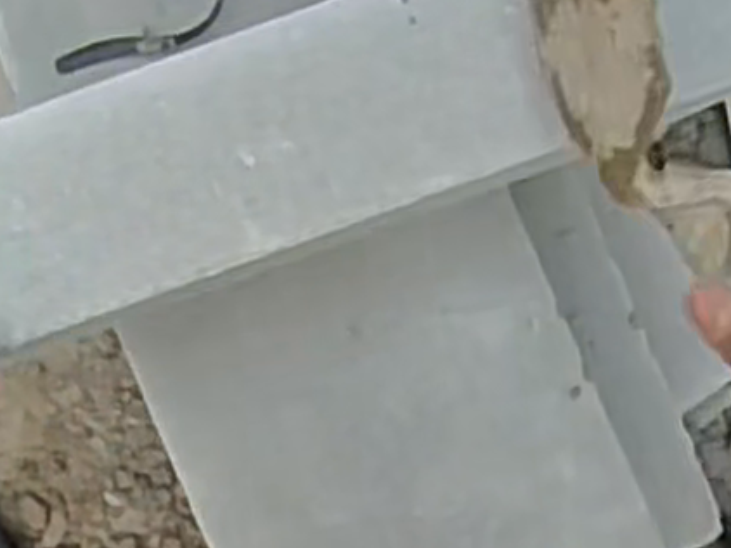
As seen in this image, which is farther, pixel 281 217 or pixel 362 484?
pixel 362 484

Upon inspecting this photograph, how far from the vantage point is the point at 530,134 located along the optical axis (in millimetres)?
443

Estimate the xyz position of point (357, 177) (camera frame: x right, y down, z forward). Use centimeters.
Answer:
(-0.3, -3.2, 44.3)

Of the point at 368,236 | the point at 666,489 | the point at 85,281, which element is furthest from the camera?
the point at 666,489

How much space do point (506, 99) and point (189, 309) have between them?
9.23 inches

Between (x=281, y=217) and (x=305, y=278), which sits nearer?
(x=281, y=217)

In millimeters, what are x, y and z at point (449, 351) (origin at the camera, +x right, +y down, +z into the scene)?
(39, 36, 642)

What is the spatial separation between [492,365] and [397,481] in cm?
7.1

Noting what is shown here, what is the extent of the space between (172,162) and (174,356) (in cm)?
20.5

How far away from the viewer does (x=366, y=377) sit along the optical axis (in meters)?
0.640

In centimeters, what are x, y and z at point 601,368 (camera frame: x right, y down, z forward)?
(12.4, 5.0, 72.6)

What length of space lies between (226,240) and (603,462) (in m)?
0.279

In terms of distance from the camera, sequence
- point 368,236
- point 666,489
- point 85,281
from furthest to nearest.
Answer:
point 666,489, point 368,236, point 85,281

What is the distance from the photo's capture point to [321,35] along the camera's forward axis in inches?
17.49

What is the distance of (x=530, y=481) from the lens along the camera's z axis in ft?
2.120

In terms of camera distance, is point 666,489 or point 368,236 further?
point 666,489

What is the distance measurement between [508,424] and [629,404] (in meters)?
0.108

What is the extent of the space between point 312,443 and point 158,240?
0.226 metres

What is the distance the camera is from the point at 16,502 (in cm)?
100.7

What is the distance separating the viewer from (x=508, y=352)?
2.111 feet

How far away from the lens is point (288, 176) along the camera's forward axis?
1.445 feet

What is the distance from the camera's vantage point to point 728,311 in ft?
1.254

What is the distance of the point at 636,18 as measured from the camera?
1.126 ft
